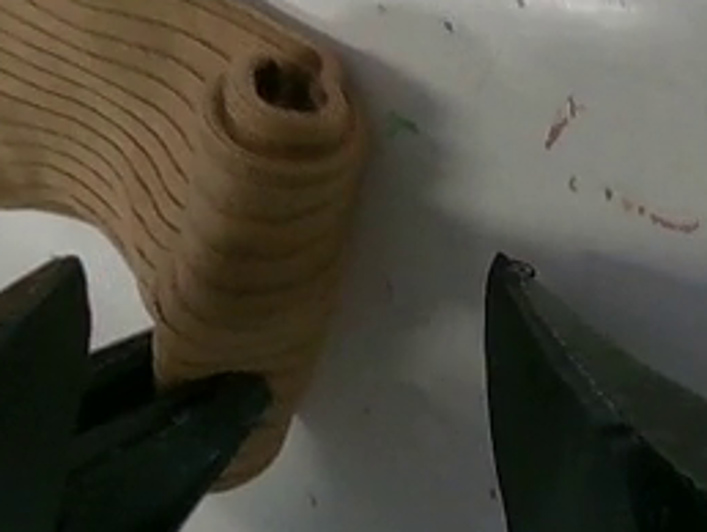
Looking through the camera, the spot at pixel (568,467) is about 9.8 cm away.
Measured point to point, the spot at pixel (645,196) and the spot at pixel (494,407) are 3.3 cm apart.
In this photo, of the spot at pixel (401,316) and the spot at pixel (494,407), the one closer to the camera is the spot at pixel (494,407).
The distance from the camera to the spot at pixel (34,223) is 28.1 cm.
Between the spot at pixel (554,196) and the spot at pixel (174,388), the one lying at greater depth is the spot at pixel (174,388).
